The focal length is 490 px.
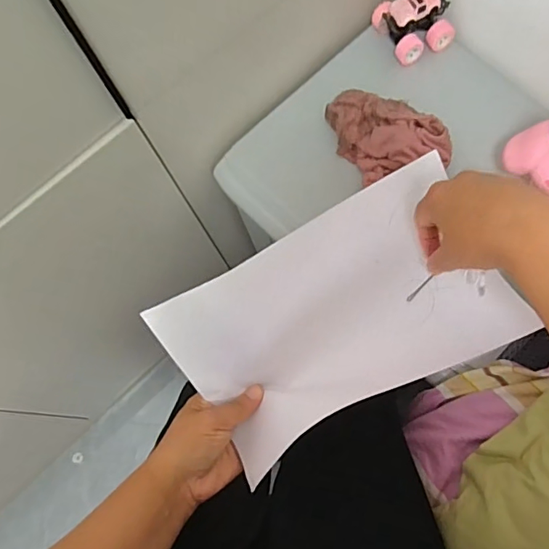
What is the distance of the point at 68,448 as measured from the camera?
1096 mm

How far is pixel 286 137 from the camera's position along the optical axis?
0.689 metres

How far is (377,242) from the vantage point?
0.439 m

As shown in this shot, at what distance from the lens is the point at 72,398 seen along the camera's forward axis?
3.275ft

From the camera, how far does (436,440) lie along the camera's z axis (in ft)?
1.687

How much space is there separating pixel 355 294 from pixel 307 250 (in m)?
0.062

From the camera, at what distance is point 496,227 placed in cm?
30.5

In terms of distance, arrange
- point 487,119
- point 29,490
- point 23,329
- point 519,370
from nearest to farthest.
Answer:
1. point 519,370
2. point 487,119
3. point 23,329
4. point 29,490

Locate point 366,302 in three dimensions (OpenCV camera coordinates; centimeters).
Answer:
(8.8, 2.8, 44.0)

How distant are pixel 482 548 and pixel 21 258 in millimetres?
676

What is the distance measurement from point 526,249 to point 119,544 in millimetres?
364

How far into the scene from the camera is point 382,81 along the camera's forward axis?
2.281ft

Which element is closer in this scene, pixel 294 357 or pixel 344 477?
pixel 294 357

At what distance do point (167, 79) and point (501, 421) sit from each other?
51.6 cm

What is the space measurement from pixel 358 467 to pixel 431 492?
0.088 meters

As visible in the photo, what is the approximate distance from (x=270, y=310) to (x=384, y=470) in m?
0.235

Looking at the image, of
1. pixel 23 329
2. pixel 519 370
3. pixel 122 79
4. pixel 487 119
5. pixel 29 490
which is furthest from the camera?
pixel 29 490

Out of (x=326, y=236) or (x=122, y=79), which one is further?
(x=122, y=79)

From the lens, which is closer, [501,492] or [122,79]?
[501,492]

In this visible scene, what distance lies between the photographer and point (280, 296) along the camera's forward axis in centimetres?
42.5

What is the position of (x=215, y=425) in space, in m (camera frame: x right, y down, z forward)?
(-0.047, 0.133, 0.418)

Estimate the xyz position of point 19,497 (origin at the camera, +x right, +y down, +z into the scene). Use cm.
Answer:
(-53.0, 48.1, 106.9)

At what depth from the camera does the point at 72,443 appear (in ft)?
3.604
